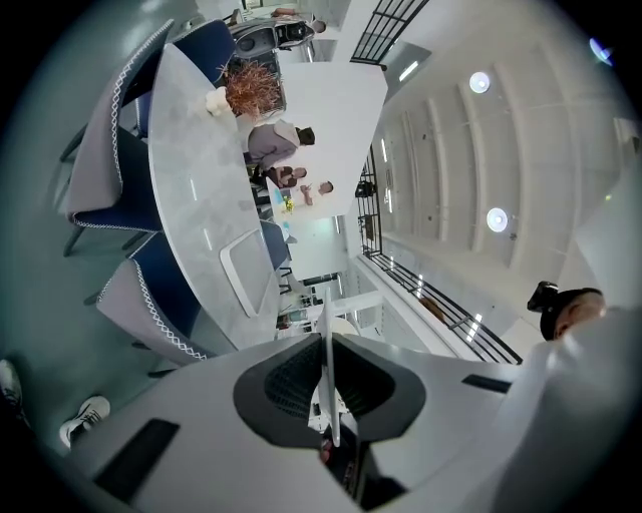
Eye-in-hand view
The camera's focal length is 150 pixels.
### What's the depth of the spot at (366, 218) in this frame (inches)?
208 in

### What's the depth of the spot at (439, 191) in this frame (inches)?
177 in

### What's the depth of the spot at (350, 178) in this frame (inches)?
125 in

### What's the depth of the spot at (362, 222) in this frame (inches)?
211 in

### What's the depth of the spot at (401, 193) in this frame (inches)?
246 in

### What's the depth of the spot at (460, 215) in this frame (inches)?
157 in

